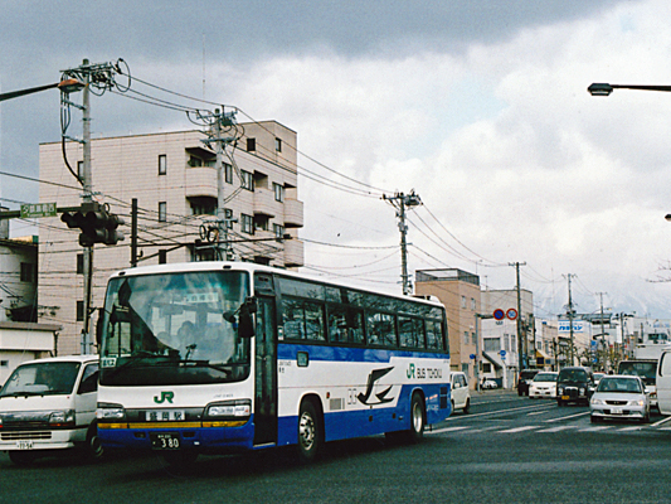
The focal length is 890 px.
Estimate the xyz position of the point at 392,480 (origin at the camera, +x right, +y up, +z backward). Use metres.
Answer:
(0.76, -3.08, -11.98)

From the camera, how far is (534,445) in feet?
59.2

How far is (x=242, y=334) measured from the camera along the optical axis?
1224 centimetres

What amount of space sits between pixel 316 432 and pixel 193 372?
127 inches

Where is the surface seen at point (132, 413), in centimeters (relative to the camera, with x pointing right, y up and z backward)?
(-287, -229, -1257)

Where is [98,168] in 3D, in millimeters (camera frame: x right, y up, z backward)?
(-16125, 5703, -60412)

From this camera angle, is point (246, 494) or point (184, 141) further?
point (184, 141)

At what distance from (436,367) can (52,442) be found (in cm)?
945

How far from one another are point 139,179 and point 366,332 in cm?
4478

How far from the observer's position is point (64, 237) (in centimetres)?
5972

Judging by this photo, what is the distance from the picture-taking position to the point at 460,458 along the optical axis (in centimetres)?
1516

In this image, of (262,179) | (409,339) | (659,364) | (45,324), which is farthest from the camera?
(262,179)

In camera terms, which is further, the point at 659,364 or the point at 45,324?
the point at 45,324

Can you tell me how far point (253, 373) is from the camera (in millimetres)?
12605

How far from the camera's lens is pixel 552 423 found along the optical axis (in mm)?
27477

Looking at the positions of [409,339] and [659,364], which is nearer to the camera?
[409,339]

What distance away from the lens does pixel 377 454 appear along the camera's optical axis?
54.6 ft

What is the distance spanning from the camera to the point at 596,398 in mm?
28718

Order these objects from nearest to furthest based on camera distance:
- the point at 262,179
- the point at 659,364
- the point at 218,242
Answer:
the point at 659,364, the point at 218,242, the point at 262,179

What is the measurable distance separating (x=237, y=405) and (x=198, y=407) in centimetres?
54

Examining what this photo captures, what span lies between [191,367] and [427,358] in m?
8.85

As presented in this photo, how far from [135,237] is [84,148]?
4557 millimetres

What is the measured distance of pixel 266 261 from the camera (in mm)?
15402
